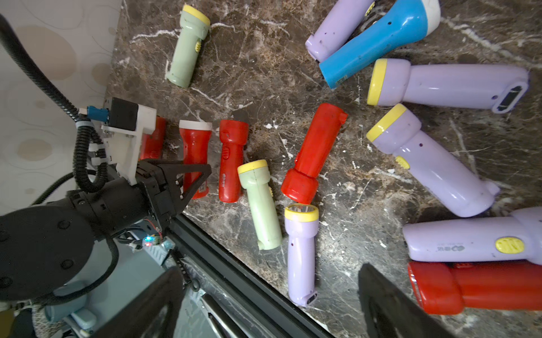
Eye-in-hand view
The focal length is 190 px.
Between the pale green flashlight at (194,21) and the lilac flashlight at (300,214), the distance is 33 cm.
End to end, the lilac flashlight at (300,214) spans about 13 cm.
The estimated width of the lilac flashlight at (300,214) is 4 cm.
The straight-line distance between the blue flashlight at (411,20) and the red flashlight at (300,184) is 19 cm.
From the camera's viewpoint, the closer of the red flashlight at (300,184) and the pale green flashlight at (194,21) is the red flashlight.
